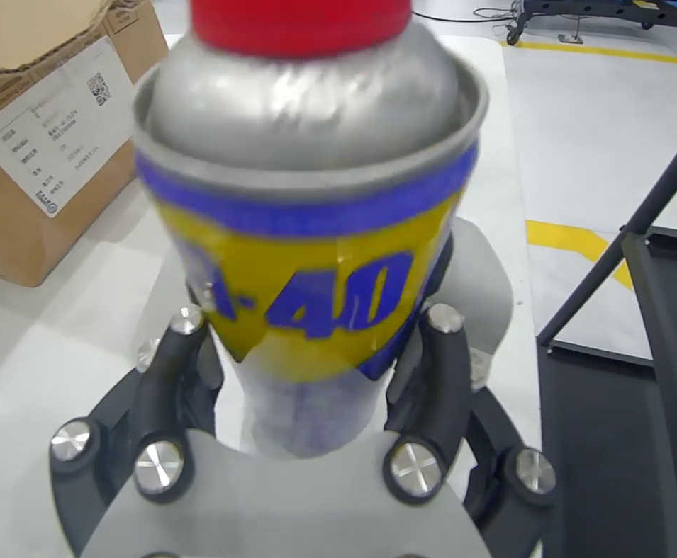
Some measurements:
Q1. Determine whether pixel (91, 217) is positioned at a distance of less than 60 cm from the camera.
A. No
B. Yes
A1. B

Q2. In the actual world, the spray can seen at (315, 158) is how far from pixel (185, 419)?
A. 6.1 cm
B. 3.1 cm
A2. A

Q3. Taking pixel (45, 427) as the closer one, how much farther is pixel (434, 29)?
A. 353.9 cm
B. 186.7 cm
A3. B

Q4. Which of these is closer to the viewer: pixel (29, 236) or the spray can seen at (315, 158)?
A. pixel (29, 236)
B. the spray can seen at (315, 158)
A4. B

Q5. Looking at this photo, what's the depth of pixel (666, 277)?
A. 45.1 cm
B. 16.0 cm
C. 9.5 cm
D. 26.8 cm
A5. A

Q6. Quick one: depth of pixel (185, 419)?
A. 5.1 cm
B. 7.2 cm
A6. B

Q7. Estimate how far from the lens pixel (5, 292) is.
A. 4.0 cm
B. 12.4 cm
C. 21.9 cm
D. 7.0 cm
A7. C

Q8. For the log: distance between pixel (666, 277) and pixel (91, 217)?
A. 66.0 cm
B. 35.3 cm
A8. A

